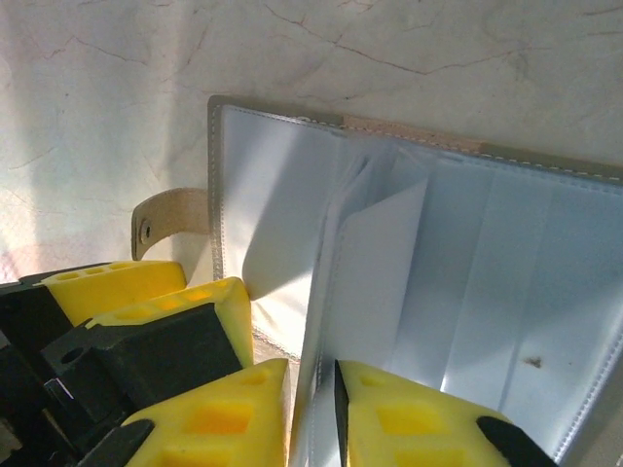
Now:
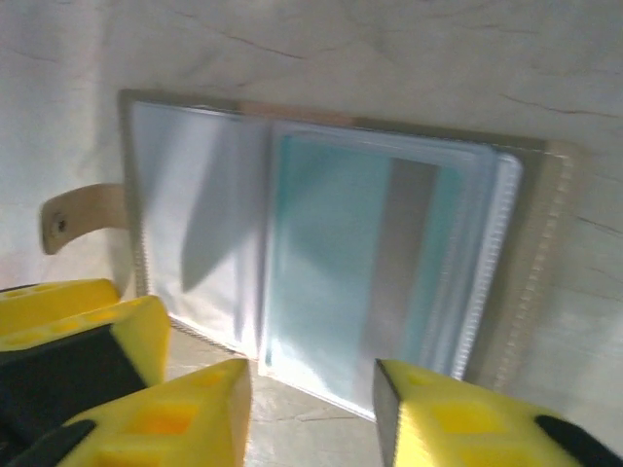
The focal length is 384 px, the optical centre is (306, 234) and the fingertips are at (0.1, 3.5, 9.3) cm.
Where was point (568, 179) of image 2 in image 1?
out of view
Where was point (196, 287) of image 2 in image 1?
[270, 293]
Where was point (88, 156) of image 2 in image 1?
[169, 158]
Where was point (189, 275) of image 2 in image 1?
[267, 282]
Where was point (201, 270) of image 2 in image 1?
[280, 279]
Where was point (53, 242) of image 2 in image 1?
[141, 247]
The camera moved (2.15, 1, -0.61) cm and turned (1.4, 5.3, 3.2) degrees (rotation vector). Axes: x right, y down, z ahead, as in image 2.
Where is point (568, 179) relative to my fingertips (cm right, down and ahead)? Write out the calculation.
Same point in image 1: out of view, so can't triangulate
Estimated depth ≈ 9.4 cm
Right of the camera = (x - centre x) · depth / focal length = (568 - 306) · 9.4 / 384 = 6.4 cm
Down from the camera = (y - centre y) · depth / focal length = (179 - 234) · 9.4 / 384 = -1.3 cm
Offset = (right, down, depth) - fingertips = (6.4, -1.3, 9.4) - (0.1, 3.5, 9.3) = (6.3, -4.8, 0.1) cm
If I closed now, would that point be between the fingertips? no
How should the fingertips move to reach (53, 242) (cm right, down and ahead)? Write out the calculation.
Same point in image 1: (141, 247)
Lens distortion: small
With the camera's turn undone = (141, 247) rotated by (-1.4, -5.3, -3.2) degrees = (98, 268)
Shift in x = 98 - 53 = 45 px
Pixels from centre = 98 - 306 = -208 px
Depth = (focal length · move right - pixels from centre · move ahead) / shift = (384 · 2.15 - (-208) · (-0.61)) / 45 = (825.6 - 126.88) / 45 = 698.72 / 45 = 15.5 cm
Right of the camera ≈ -10.4 cm
Down from the camera ≈ 0.3 cm
Offset = (right, down, depth) - fingertips = (-10.4, 0.3, 15.5) - (0.1, 3.5, 9.3) = (-10.5, -3.2, 6.2) cm
If I closed now, would that point be between the fingertips? no
